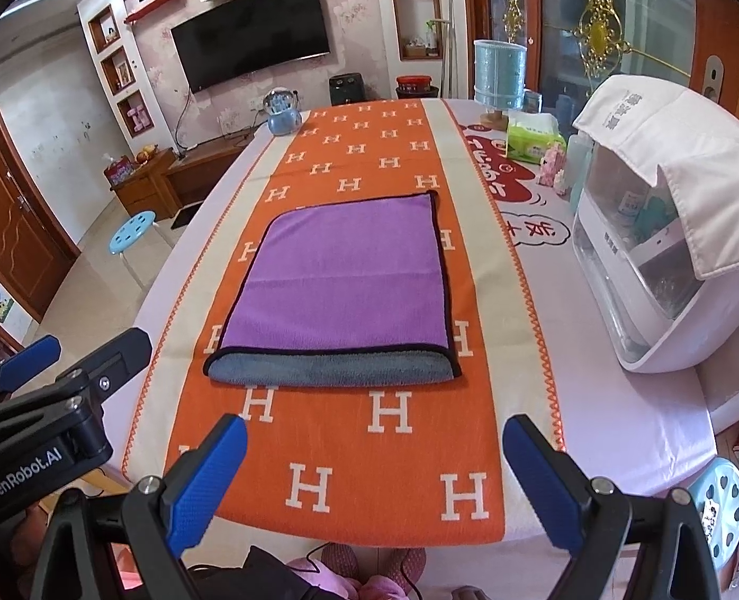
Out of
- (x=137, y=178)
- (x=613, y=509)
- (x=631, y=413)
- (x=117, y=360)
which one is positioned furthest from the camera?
(x=137, y=178)

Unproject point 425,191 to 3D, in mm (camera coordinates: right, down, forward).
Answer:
(99, -193, 547)

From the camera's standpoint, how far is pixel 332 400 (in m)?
0.330

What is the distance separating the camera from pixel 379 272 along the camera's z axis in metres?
0.434

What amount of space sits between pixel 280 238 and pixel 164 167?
2.333 metres

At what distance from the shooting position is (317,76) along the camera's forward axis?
1.895 meters

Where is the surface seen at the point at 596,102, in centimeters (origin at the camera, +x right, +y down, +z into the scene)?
(26.7, -24.4, 26.0)

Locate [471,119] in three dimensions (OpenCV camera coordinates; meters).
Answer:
(0.288, -0.522, 0.793)

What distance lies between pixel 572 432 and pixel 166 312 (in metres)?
0.587

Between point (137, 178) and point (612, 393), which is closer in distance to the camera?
point (612, 393)

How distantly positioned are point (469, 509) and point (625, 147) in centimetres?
37.7

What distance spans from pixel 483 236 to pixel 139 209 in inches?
109.39

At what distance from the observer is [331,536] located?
241 mm

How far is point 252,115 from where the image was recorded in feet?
6.915

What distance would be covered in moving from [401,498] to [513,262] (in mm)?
337

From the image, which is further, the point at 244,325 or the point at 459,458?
the point at 244,325

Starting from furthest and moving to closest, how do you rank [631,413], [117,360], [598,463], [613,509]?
[631,413] > [598,463] > [117,360] > [613,509]

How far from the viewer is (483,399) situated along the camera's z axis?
307mm

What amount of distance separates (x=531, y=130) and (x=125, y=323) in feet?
7.080

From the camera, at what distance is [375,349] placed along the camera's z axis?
349mm

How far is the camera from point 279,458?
29.3cm

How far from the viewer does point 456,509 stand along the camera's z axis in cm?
24.1

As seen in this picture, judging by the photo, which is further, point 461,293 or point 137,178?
point 137,178
